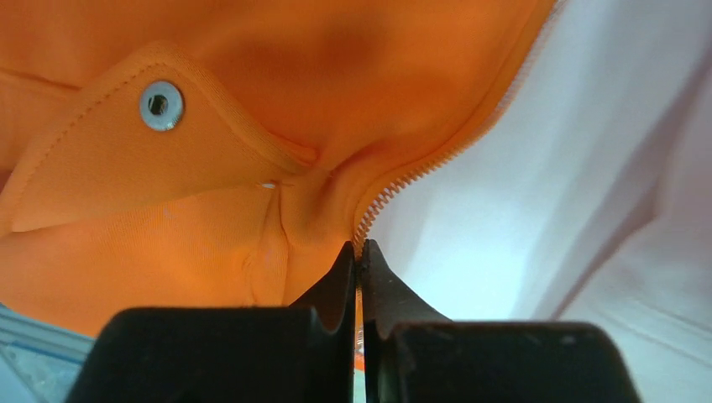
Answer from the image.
To get my fingers lined up with the metal snap @ 159,104, which way and how far do I move sideways? [mm] Left by 72 mm.
What is the remaining forward travel for the fingers to reach the zipper tape @ 395,189? [mm] ~13 mm.
Align with the zipper tape @ 395,189: left or right? Right.
What's the approach-axis offset to the metal snap @ 159,104 from the fingertips? [mm] ~27 mm.
